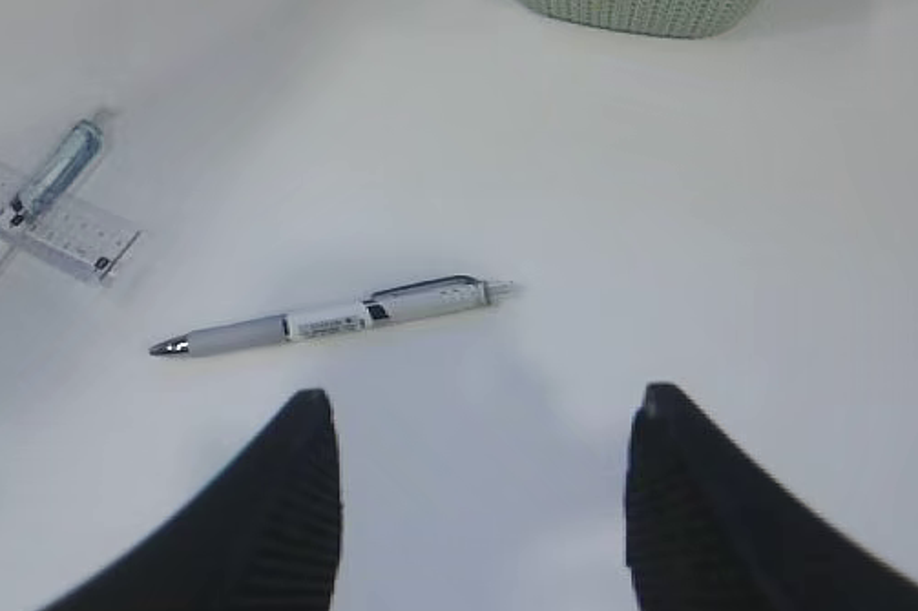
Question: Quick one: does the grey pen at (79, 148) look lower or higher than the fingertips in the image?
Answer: Higher

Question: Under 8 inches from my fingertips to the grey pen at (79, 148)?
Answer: No

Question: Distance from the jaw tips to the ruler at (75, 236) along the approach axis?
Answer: 0.260 meters

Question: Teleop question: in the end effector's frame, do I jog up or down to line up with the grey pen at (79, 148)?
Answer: Down

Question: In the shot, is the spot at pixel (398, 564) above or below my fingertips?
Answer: Below

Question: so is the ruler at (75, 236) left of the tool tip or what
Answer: Yes

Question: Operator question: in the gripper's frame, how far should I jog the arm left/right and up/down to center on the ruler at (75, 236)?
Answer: Left by 0.171 meters, down by 0.094 meters

